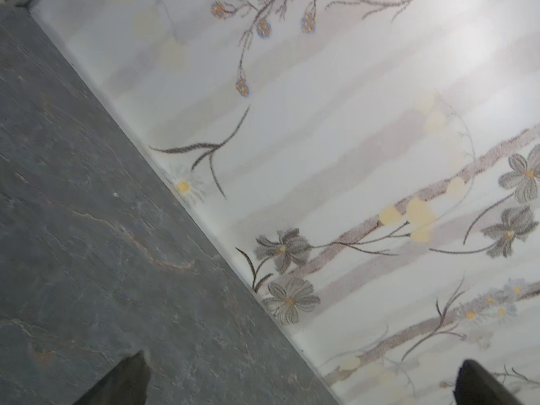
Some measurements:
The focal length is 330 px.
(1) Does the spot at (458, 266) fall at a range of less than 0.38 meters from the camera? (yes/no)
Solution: No.
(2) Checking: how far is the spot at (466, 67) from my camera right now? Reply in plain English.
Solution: It's 0.448 meters away.
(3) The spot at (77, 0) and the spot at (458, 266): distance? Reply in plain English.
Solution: Just about 0.732 meters.
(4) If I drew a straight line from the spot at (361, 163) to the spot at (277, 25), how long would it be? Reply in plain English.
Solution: Straight line: 0.235 meters.
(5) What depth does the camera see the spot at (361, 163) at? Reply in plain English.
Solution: The depth is 0.527 meters.
